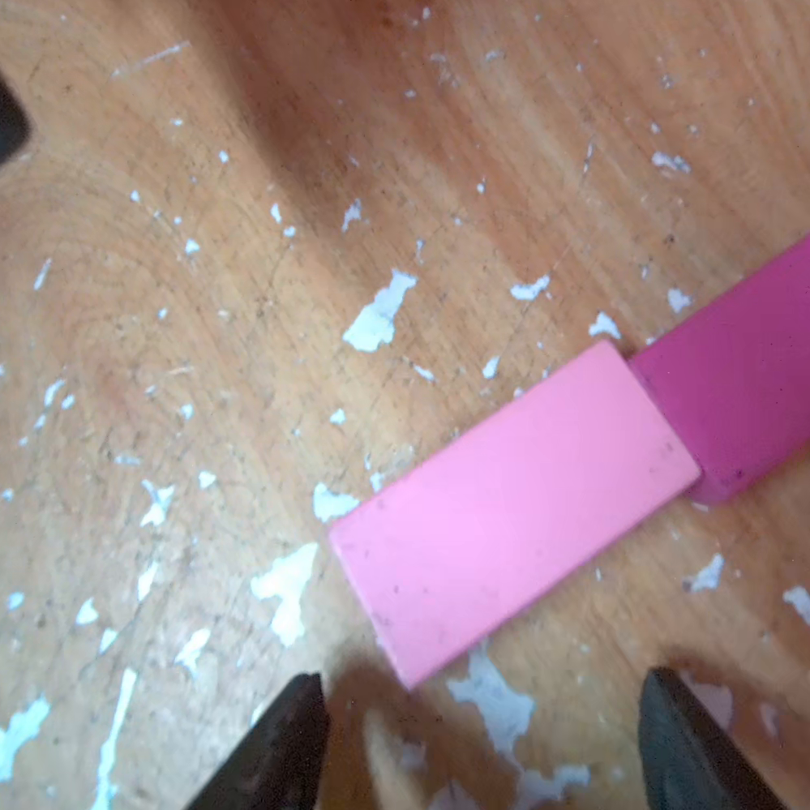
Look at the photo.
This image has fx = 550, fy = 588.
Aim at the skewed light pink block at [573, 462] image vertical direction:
Up.
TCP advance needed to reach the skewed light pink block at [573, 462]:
2 centimetres.
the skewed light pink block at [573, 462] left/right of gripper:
Right.
